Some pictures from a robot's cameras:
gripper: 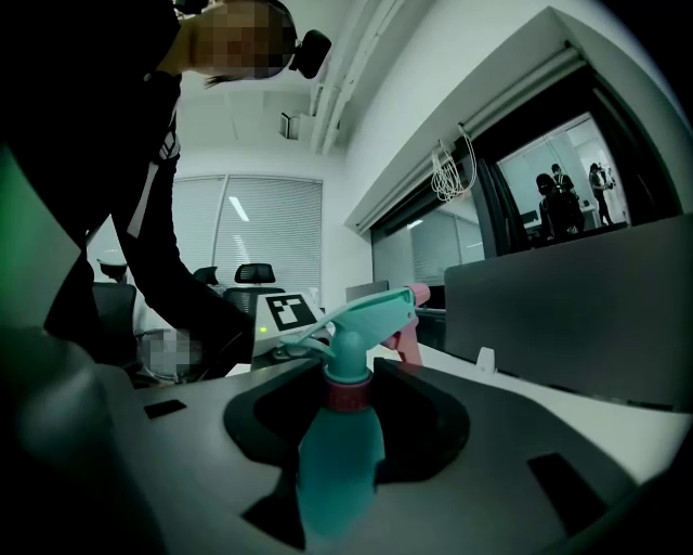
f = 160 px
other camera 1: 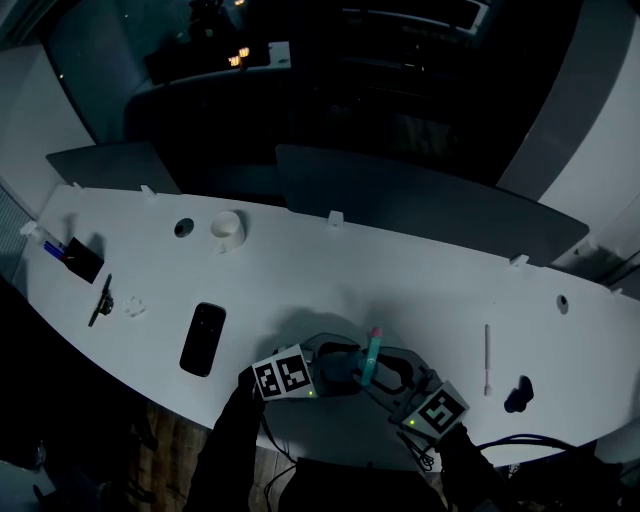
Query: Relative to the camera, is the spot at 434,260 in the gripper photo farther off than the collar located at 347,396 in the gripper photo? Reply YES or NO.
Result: YES
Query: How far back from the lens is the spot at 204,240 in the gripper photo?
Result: Estimated at 1.41 metres.
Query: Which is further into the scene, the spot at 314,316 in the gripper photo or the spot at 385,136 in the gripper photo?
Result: Farther: the spot at 385,136 in the gripper photo
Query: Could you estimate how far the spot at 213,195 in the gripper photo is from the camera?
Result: I'd estimate 1.45 metres.
